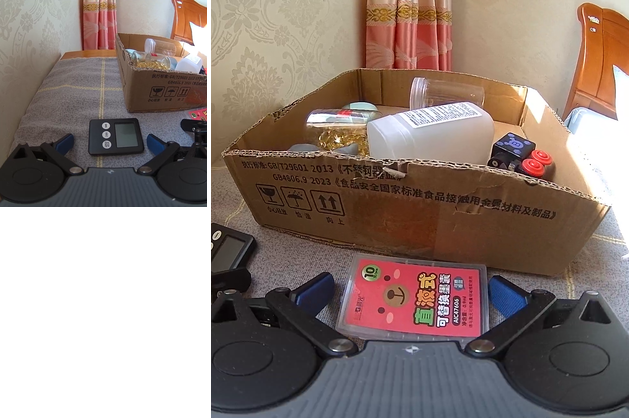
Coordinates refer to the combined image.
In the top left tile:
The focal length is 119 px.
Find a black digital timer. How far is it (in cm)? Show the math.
Position in the image: (116, 136)
Edges: (88, 137), (141, 135)
Span in pixels = √((141 - 88)² + (137 - 135)²) = 53 px
Real span ≈ 6.9 cm
Depth = focal length · real span / span in pixels = 119 · 6.9 / 53 = 15.5 cm
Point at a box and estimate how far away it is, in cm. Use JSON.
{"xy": [175, 92], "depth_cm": 15.7}
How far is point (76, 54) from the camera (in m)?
0.354
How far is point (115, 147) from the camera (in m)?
0.140
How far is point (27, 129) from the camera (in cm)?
14.8
